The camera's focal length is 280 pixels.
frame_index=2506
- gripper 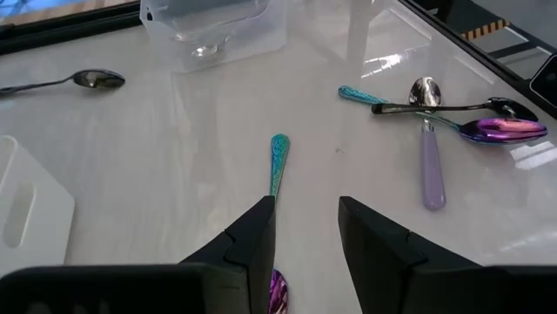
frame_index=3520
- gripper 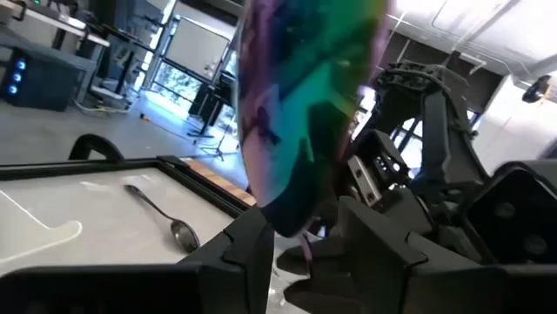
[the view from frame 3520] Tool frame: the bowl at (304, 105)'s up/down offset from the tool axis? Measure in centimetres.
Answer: Should be 4.4 centimetres up.
